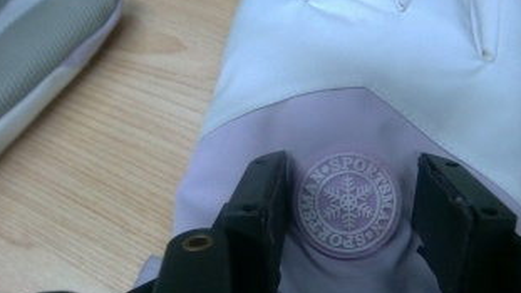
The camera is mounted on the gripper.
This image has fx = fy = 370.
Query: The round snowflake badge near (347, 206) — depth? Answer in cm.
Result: approx. 9.8 centimetres
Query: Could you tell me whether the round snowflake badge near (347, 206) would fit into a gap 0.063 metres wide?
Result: yes
